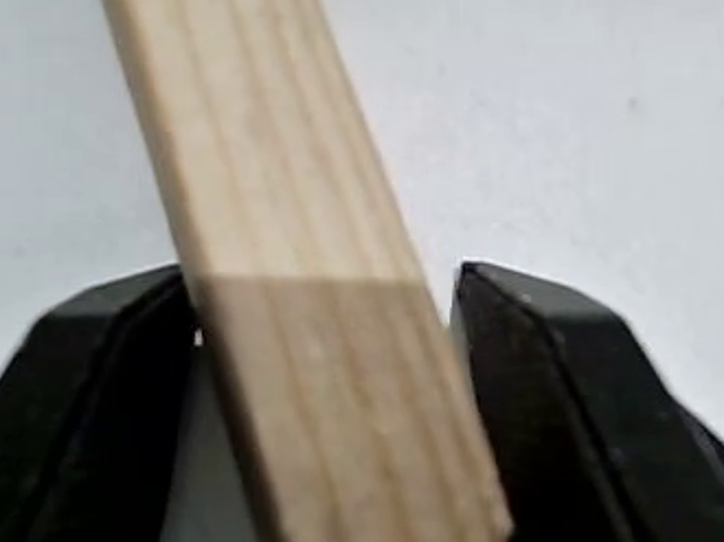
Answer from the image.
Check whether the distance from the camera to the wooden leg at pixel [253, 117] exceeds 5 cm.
Yes.
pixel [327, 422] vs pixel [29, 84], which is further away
pixel [29, 84]
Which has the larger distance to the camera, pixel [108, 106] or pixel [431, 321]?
pixel [108, 106]
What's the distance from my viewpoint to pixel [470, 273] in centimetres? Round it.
9
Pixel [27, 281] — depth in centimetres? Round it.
10
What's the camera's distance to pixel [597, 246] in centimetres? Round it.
11
